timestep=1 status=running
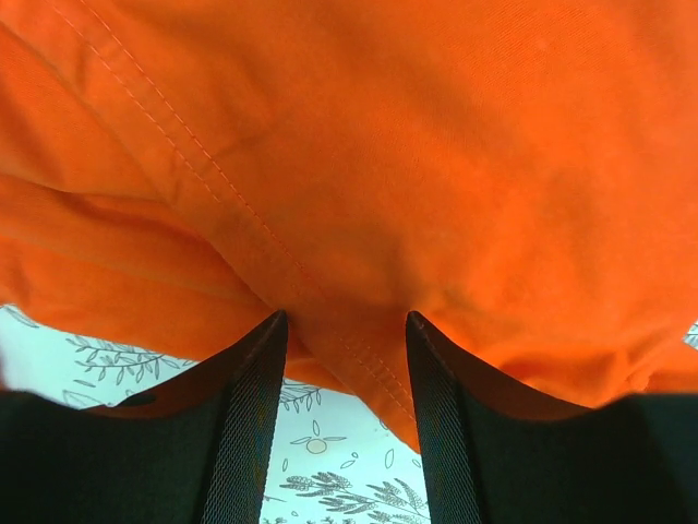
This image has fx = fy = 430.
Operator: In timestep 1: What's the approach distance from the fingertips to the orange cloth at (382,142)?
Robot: 2.2cm.
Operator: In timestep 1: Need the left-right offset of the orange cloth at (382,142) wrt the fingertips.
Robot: 1.0cm to the right.
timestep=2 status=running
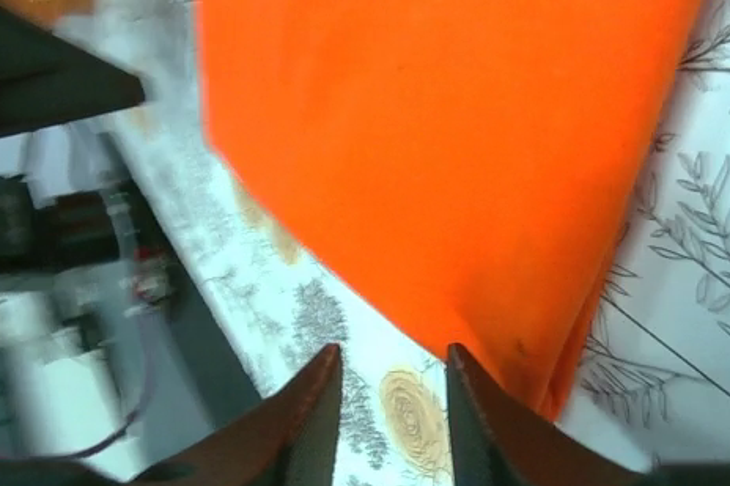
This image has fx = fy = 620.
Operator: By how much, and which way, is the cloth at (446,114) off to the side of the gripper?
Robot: 1.3cm to the right.
